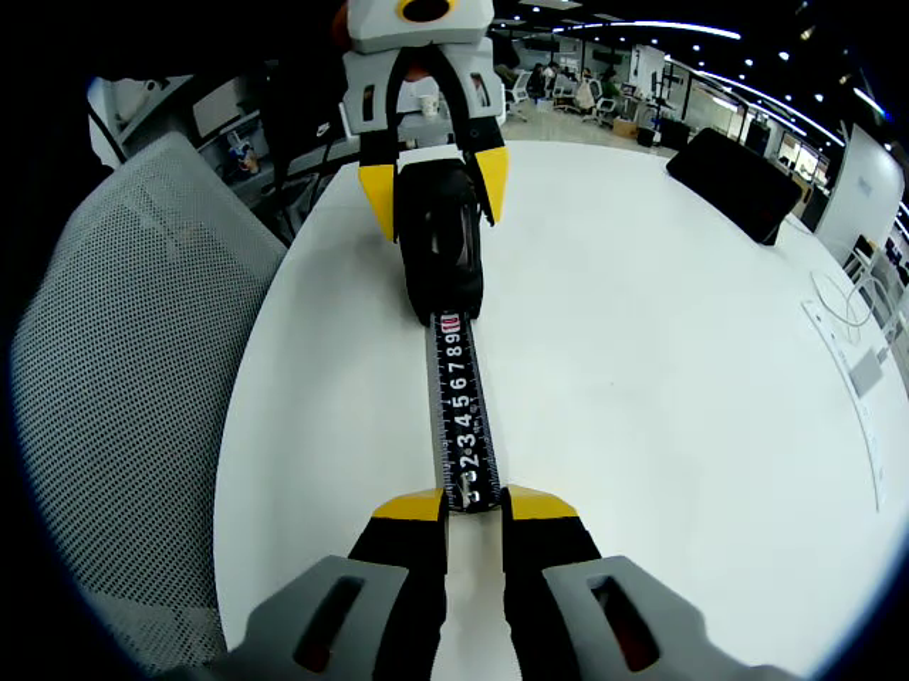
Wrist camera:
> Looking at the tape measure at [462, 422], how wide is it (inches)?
0.9 inches
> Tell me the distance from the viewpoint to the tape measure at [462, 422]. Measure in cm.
13.7 centimeters
